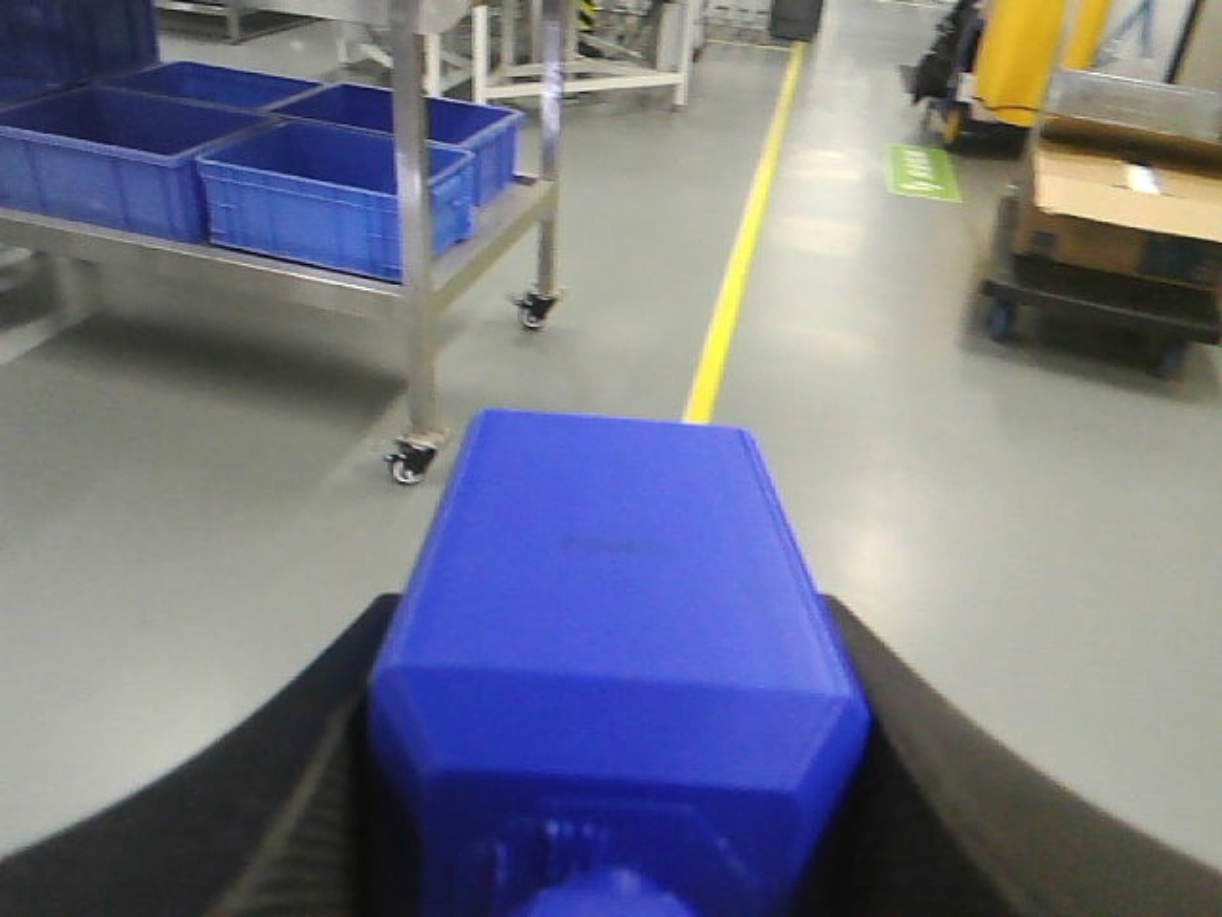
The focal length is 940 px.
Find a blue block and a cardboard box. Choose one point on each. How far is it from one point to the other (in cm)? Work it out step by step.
Blue block: at (613, 686), depth ≈ 8.7 cm
Cardboard box: at (1117, 199), depth ≈ 246.3 cm
Gap across the image ≈ 144.4 cm
Depth gap = 246.3 − 8.7 = 237.6 cm
Straight-line distance = √(gap across the image² + depth gap²) = √(144.4² + 237.6²) = 278.0 cm
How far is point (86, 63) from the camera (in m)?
2.065
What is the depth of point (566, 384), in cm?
221.2
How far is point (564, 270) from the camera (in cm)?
277.2
